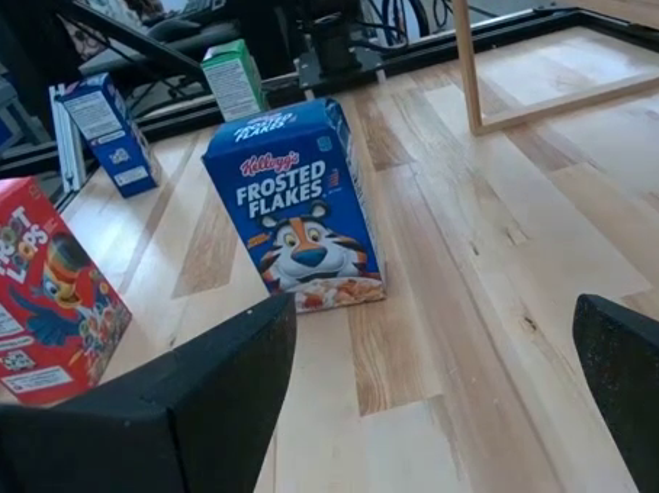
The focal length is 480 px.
Question: For the fingers to point straight at the blue cereal box at (280, 164), how much horizontal and vertical travel is needed, in metres? Round it.
Answer: 0.07 m to the left, 0.00 m up

Question: What's the remaining forward stroke to the green box at (230, 65), in metres? Round it.
Answer: 0.41 m

Question: wrist camera: gripper needs up or down to point at the green box at (230, 65)?
Answer: Up

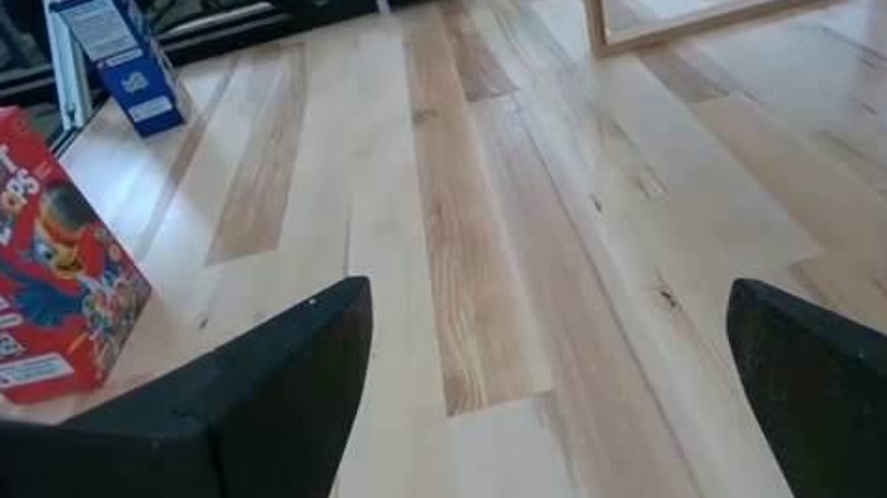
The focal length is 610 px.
Question: What's the remaining forward stroke to the red box at (21, 283), in metres? Round it.
Answer: 0.14 m

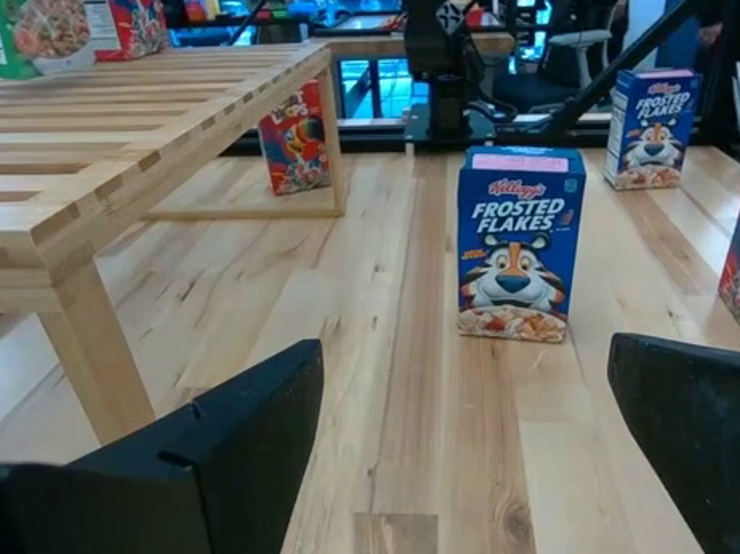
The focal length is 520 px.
Question: What's the remaining forward stroke to the blue cereal box at (519, 183), in metres? Round it.
Answer: 0.22 m

